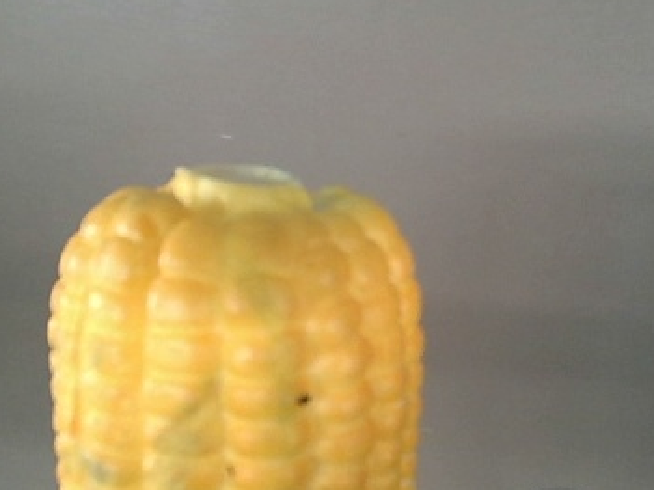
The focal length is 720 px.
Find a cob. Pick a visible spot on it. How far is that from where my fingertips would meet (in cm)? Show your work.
Where the fingertips would meet: at (262, 464), depth ≈ 16.4 cm
Cob: at (237, 319), depth ≈ 8.1 cm
Forward = object depth - fingertip depth = 8.1 - 16.4 = -8.3 cm
Right of the fingertips ≈ 0.3 cm
Down from the fingertips ≈ -4.7 cm
Distance = sqrt(forward^2 + right^2 + down^2) = sqrt((-8.3)^2 + 0.3^2 + (-4.7)^2) = 9.5 cm
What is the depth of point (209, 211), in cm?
9.1
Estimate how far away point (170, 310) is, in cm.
8.2
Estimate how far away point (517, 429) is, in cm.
34.7
